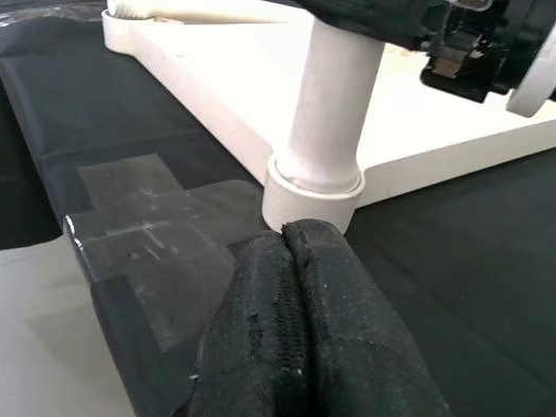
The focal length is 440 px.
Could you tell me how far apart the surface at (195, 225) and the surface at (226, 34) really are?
Approx. 26.9 centimeters.

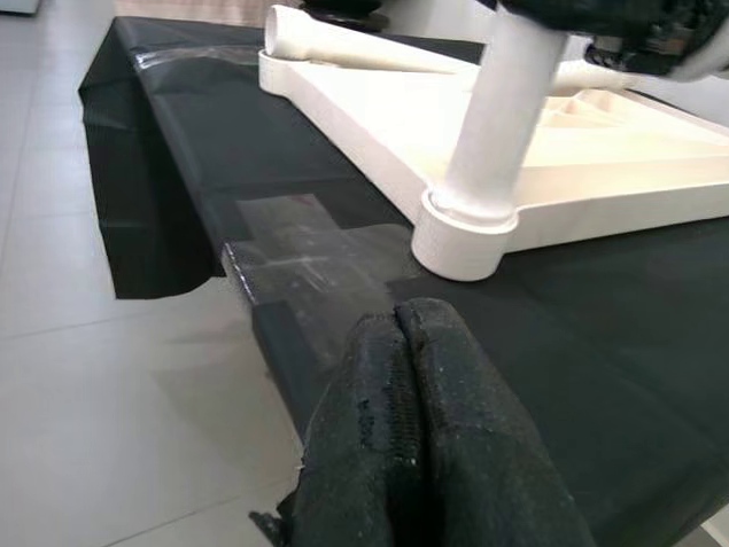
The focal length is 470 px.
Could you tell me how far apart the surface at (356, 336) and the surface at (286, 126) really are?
Approx. 36.4 centimeters.

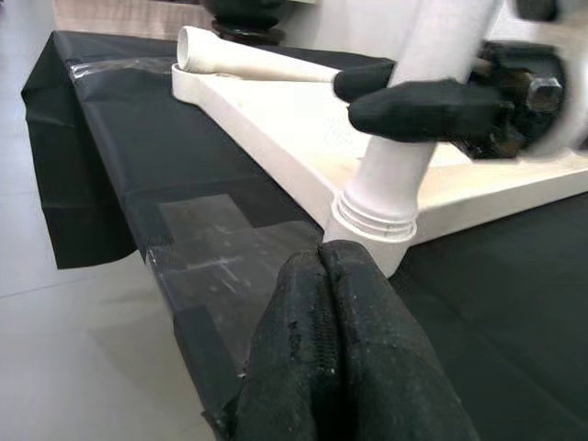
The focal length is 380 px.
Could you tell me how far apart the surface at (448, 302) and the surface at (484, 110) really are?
Approx. 12.4 centimeters.

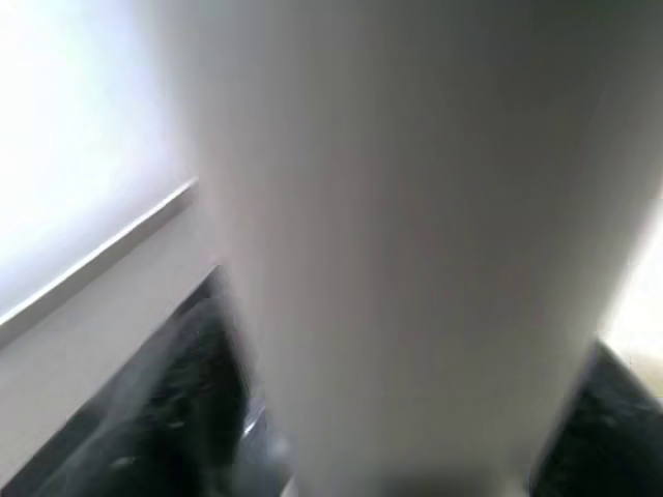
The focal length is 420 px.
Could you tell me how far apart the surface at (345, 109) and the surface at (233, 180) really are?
Approx. 2.6 centimeters.

